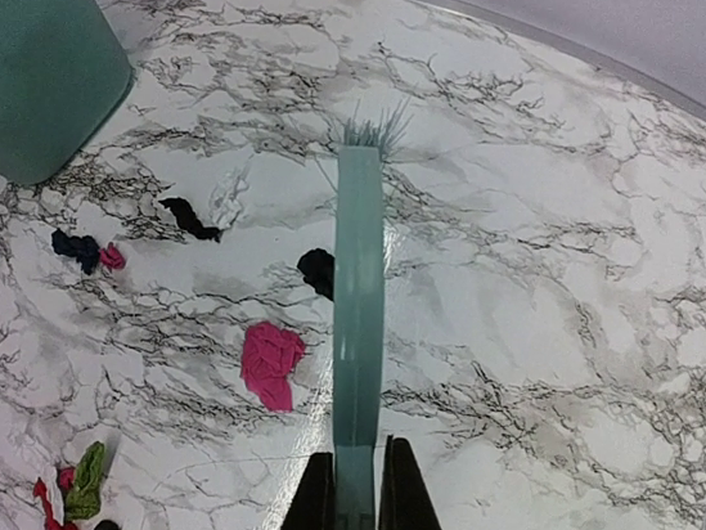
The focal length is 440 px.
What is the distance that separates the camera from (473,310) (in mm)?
344

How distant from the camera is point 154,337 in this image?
34.0 centimetres

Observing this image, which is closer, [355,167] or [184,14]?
[355,167]

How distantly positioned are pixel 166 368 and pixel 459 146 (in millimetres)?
314

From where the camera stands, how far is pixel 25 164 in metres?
0.33

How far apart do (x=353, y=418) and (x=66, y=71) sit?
37.5 cm

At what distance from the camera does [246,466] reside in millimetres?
318

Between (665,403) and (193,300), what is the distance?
1.403 ft

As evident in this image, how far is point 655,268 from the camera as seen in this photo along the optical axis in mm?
350

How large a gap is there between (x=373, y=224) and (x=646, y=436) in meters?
0.38

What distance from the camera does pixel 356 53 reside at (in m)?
0.40

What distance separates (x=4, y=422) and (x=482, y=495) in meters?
0.44

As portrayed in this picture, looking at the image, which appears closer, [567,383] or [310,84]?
[567,383]

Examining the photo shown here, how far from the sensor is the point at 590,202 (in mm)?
364

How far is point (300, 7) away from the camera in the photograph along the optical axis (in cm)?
41.4

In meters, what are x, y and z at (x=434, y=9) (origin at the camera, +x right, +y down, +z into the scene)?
(0.089, -0.269, 0.412)

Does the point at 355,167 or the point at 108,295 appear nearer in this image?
the point at 355,167

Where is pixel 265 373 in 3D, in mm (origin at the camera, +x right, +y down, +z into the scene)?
(-64, 81, 317)

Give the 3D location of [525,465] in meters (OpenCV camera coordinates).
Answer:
(0.139, 0.162, 0.316)

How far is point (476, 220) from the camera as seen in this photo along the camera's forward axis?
36.0 cm

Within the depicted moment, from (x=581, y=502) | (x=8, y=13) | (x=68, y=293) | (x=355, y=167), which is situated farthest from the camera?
(x=68, y=293)

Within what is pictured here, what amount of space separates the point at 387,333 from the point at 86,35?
1.173 ft

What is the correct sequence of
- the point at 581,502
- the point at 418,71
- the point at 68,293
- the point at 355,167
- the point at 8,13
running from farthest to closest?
the point at 418,71, the point at 68,293, the point at 581,502, the point at 8,13, the point at 355,167
